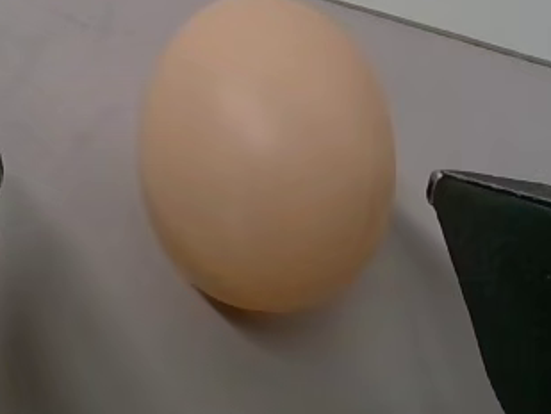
quick q: the loose egg at pixel (266, 147) under 6.1 inches from the cam?
Answer: yes
I'd like the distance from the camera to the spot at (261, 307). I need it in inches.
Answer: 4 inches
Give me the depth of the spot at (496, 277). I need it in inches.
Answer: 4 inches
Work out how far the spot at (193, 75) is from the camera's viewpoint. I need it in inches.
Answer: 4 inches
